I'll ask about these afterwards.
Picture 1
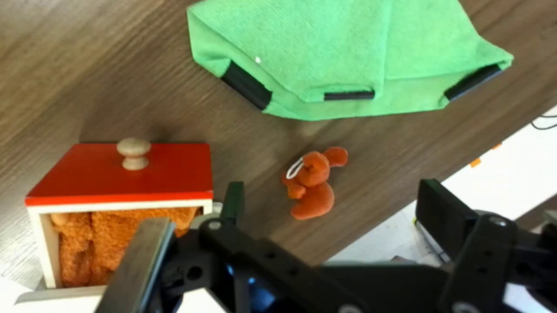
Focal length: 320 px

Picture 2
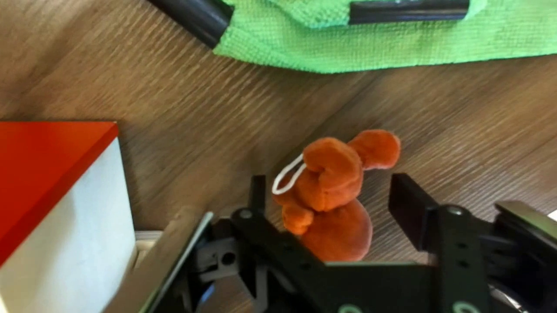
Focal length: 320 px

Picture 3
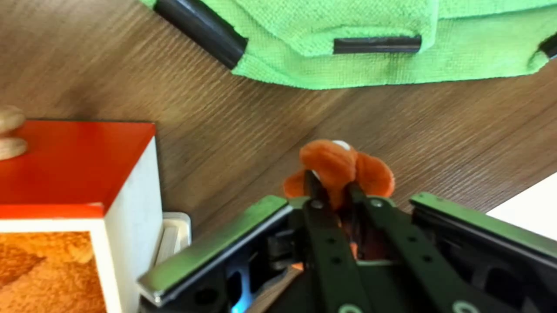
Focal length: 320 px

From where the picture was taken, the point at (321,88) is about nineteen centimetres away.
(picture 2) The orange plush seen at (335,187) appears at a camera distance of fourteen centimetres.
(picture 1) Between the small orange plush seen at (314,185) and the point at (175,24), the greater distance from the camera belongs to the small orange plush seen at (314,185).
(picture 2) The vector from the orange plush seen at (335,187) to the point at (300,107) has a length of four centimetres.
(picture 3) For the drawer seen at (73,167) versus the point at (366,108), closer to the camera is the drawer seen at (73,167).
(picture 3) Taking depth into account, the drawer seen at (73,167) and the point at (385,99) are eighteen centimetres apart.
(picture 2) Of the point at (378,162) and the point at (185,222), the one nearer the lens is the point at (185,222).
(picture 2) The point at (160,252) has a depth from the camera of ten centimetres.
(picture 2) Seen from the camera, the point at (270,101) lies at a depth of sixteen centimetres.
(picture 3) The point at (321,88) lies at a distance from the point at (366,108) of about four centimetres.
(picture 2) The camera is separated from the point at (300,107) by sixteen centimetres.
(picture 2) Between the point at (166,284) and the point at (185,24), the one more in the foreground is the point at (166,284).
